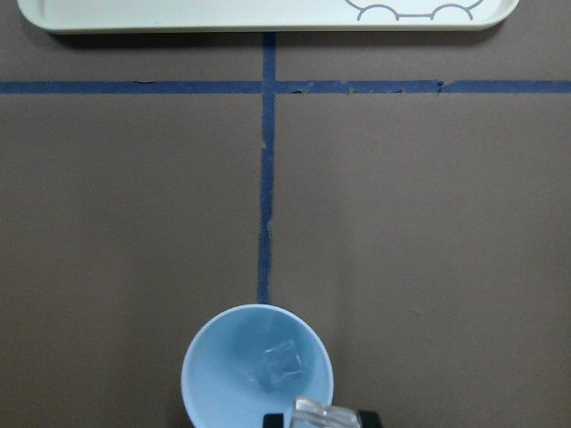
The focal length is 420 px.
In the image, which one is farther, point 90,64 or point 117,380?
point 90,64

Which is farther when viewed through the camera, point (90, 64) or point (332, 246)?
point (90, 64)

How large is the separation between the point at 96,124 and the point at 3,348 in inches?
6.95

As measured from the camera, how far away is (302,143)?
30.9 centimetres

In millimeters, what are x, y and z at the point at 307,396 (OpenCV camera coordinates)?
(13, 110, 255)

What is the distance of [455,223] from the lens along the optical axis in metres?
0.299

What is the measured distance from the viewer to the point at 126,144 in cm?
31.5

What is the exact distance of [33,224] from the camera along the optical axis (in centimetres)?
31.1

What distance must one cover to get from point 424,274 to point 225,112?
0.611 ft

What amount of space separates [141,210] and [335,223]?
0.466 feet

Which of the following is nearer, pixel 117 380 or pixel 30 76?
pixel 117 380

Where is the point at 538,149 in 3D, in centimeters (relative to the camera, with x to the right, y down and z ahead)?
(18.2, -4.7, 30.2)

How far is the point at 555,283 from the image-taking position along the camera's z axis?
0.293 m

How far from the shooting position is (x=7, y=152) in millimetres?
318

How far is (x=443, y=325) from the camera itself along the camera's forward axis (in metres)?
0.292

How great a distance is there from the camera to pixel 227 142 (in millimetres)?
312

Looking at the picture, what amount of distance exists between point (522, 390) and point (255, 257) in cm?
20.3

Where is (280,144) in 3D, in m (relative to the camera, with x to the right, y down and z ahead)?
(-0.004, -0.051, 0.310)

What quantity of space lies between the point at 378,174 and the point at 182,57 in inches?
6.79

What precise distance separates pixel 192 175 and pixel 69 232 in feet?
0.327

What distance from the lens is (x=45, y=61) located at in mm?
324
